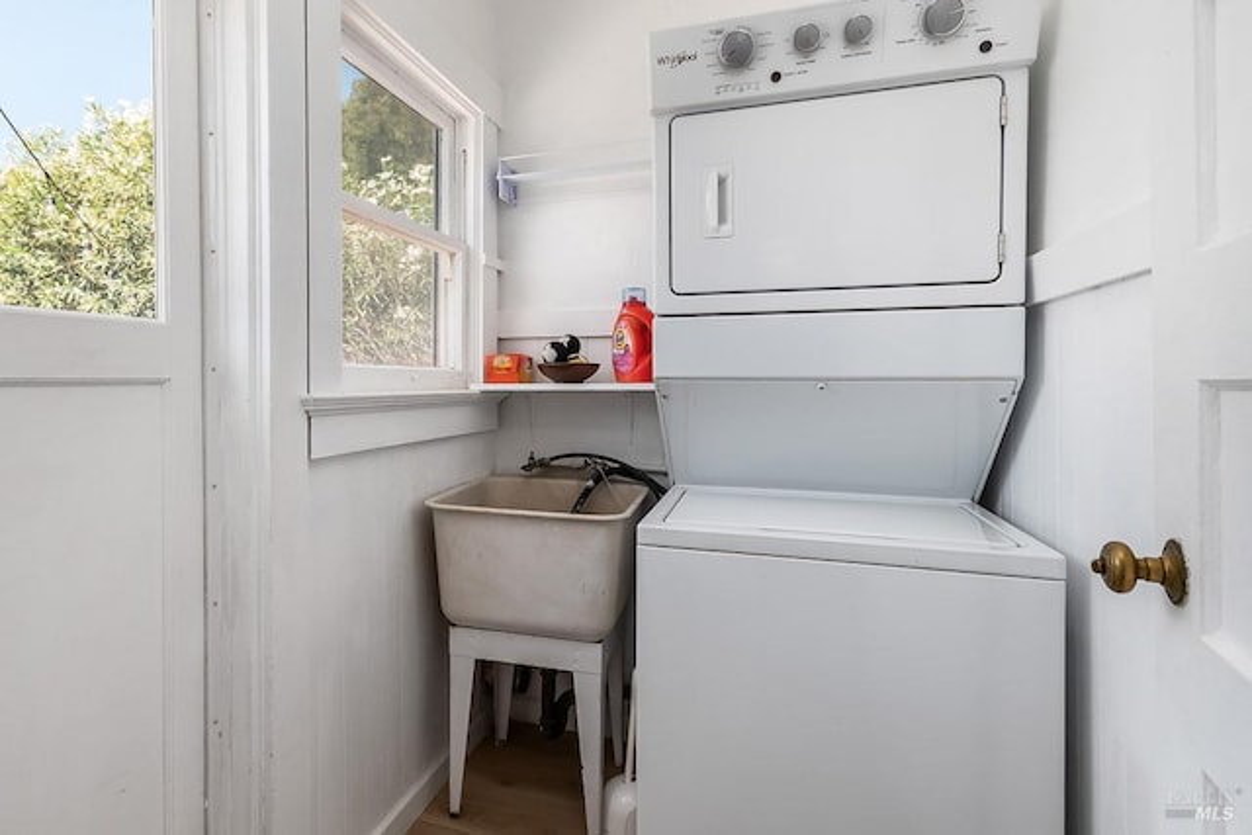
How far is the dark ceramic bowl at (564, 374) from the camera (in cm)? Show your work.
Opposite edges: (537, 369), (600, 368)
True span ≈ 21.9 cm
Apparent span = √((600 − 537)² + (369 − 368)²) = 63 px
Focal length ≈ 550 px
Distance = focal length × true span ÷ apparent span = 550 × 21.9 ÷ 63 = 191.2 cm
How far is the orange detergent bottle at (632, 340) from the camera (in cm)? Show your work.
Opposite edges: (632, 286), (632, 383)
True span ≈ 32.7 cm
Apparent span = 383 − 286 = 97 px
Distance = focal length × true span ÷ apparent span = 550 × 32.7 ÷ 97 = 185.4 cm
